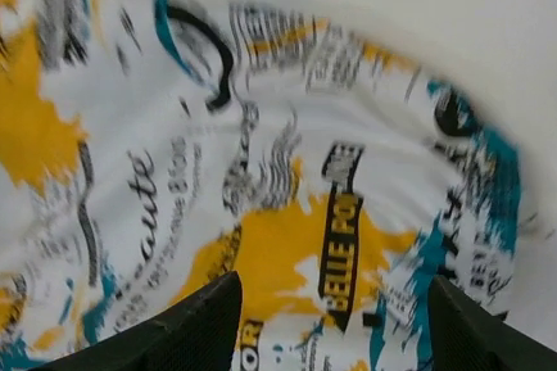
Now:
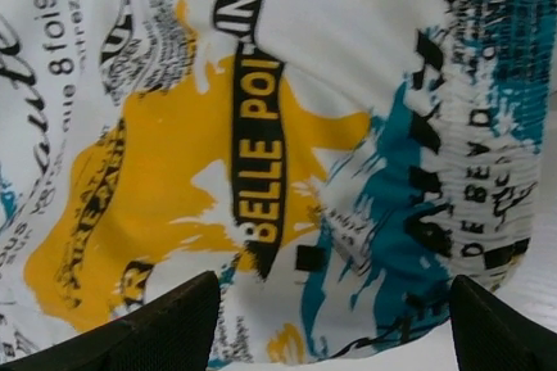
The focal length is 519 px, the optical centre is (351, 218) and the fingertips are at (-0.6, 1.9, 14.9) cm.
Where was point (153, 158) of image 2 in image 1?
[262, 252]
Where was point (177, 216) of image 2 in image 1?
[279, 290]
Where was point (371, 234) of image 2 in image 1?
[415, 304]
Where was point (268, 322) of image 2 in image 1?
[346, 360]
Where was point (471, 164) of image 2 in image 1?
[475, 264]
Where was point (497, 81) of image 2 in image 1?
[490, 218]
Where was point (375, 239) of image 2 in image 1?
[417, 307]
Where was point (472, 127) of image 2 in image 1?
[476, 243]
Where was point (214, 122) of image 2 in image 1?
[312, 232]
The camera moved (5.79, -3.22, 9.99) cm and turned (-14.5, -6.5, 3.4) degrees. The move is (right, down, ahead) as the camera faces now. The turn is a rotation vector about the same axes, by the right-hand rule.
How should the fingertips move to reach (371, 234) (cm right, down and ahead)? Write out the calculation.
Match in image 1: (415, 304)
Lens distortion: small
Corrected for the turn = (415, 304) rotated by (14.5, 6.5, -3.4) degrees = (476, 166)
Parallax in x = 476 - 371 = 105 px
Pixels from centre = 476 - 351 = 125 px
Depth = (focal length × move right - pixels from centre × move ahead) / parallax = (519 × 5.79 - 125 × 9.99) / 105 = (3005.01 - 1248.75) / 105 = 1756.26 / 105 = 16.7 cm
Right of the camera = (x - centre x) × depth / focal length = (371 - 351) × 16.7 / 519 = 0.6 cm
Down from the camera = (y - centre y) × depth / focal length = (234 - 218) × 16.7 / 519 = 0.5 cm
Offset = (right, down, depth) - fingertips = (0.6, 0.5, 16.7) - (-0.6, 1.9, 14.9) = (1.2, -1.4, 1.8) cm
Would closing now pinch that exact spot? no
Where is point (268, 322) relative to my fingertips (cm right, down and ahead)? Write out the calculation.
Match in image 1: (346, 360)
Lens distortion: small
Corrected for the turn = (346, 360) rotated by (14.5, 6.5, -3.4) degrees = (409, 224)
Parallax in x = 409 - 268 = 141 px
Pixels from centre = 409 - 351 = 58 px
Depth = (focal length × move right - pixels from centre × move ahead) / parallax = (519 × 5.79 - 58 × 9.99) / 141 = (3005.01 - 579.42) / 141 = 2425.59 / 141 = 17.2 cm
Right of the camera = (x - centre x) × depth / focal length = (268 - 351) × 17.2 / 519 = -2.8 cm
Down from the camera = (y - centre y) × depth / focal length = (322 - 218) × 17.2 / 519 = 3.4 cm
Offset = (right, down, depth) - fingertips = (-2.8, 3.4, 17.2) - (-0.6, 1.9, 14.9) = (-2.2, 1.5, 2.3) cm
Would closing now pinch that exact spot? no
